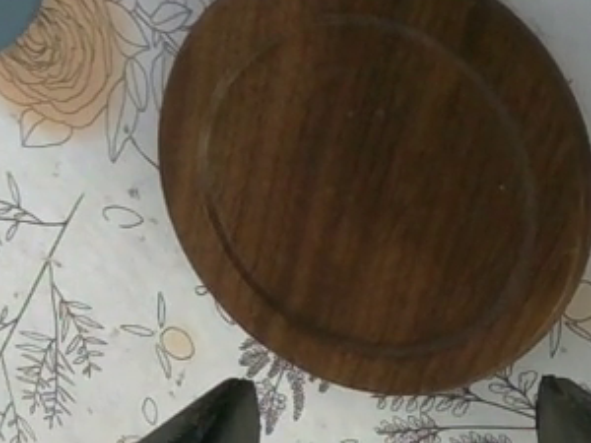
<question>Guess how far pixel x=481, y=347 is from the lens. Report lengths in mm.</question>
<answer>168 mm.</answer>
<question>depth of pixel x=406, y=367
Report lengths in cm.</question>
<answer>17.8 cm.</answer>
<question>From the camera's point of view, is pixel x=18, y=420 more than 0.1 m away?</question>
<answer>Yes.</answer>
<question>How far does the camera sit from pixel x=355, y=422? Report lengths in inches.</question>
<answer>7.7 in.</answer>
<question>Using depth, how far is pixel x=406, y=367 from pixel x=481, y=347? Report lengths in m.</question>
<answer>0.018 m.</answer>
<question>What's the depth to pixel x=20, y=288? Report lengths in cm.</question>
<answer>22.9 cm.</answer>
